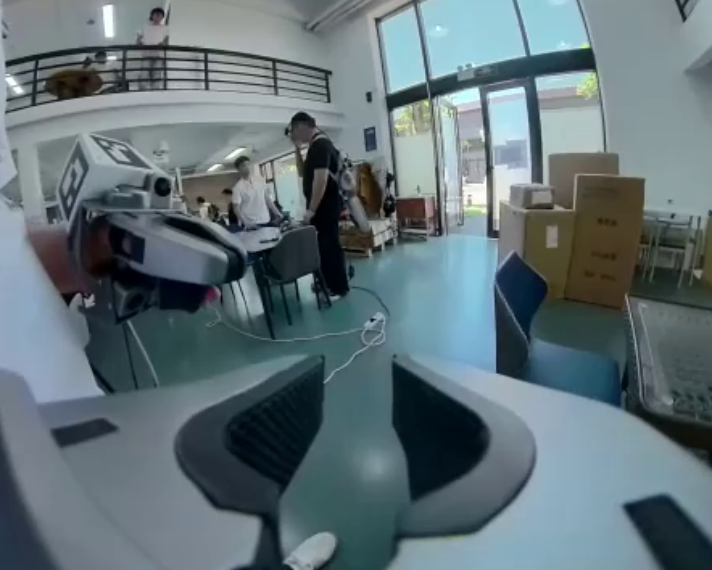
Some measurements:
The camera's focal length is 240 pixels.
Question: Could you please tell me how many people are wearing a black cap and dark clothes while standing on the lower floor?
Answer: There is one such person.

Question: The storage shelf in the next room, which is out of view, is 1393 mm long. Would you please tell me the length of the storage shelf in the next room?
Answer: 1393 mm long

Question: Pixel (474, 264) is how far from the camera, in m? Tell me briefly.
Answer: Roughly 2.95 metres.

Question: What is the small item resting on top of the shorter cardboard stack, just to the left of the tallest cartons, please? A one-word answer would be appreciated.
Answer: Box

Question: How far off is the chair seen at (569, 371) from whoever took this picture, in m? Tell me briefly.
Answer: Close to 0.72 metres.

Question: How much distance lies between pixel (474, 264) and the chair seen at (569, 371), point to point, in m? Tell me briefly.
Answer: Straight line: 2.43 metres.

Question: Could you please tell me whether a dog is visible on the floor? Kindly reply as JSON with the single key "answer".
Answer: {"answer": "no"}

Question: distance camera pixel (482, 282)
Answer in m. Tell me briefly.
Answer: Looks like 2.47 metres.

